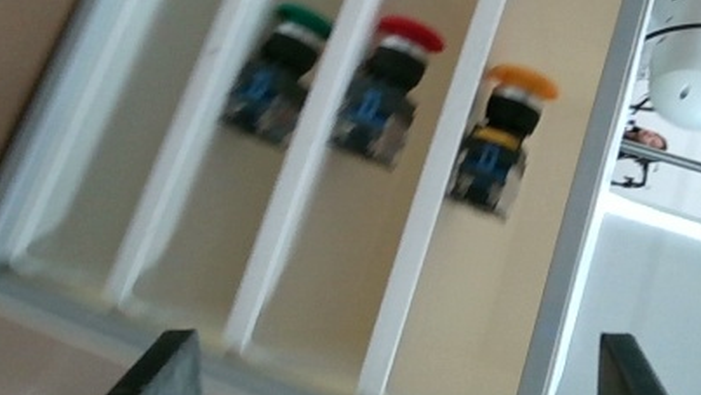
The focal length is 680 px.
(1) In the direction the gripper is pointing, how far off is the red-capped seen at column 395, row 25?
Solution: 0.209 metres
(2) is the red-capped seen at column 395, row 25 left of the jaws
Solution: Yep
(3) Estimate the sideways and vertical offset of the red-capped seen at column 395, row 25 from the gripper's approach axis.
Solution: 0.015 metres left and 0.093 metres up
